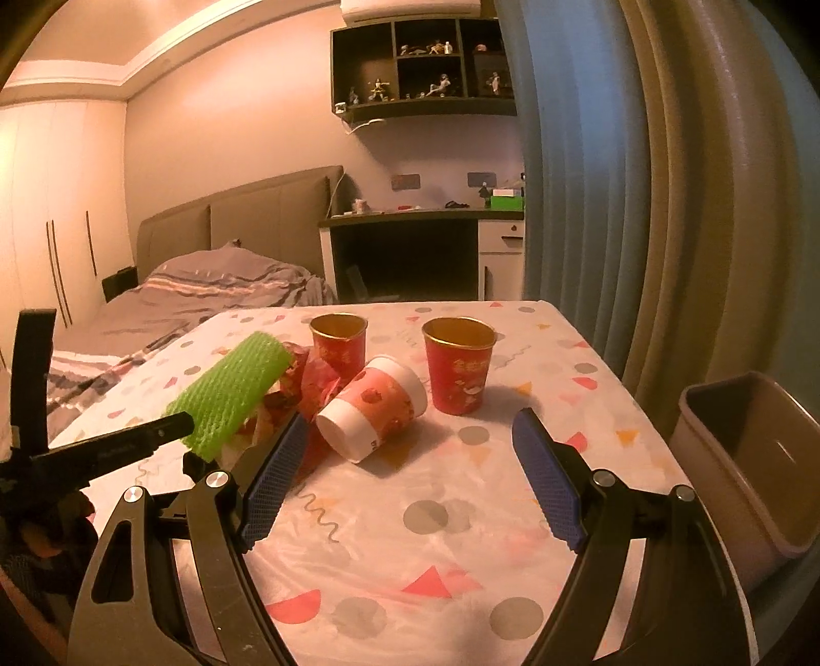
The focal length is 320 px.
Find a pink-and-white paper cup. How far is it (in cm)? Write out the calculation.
Position in the image: (374, 415)
Opposite edges: (347, 384), (396, 433)
Size in the image = √((396 − 347)² + (433 − 384)²) = 69 px
Actual size ≈ 5.9 cm
Depth = focal length × actual size ÷ size in the image = 320 × 5.9 ÷ 69 = 27.4 cm
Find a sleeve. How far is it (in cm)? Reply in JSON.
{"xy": [231, 390], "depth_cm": 22.7}
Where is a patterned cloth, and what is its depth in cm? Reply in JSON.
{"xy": [436, 538], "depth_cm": 18.6}
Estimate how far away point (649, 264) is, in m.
0.423
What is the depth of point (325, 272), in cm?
145.4
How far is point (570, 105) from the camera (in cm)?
60.6
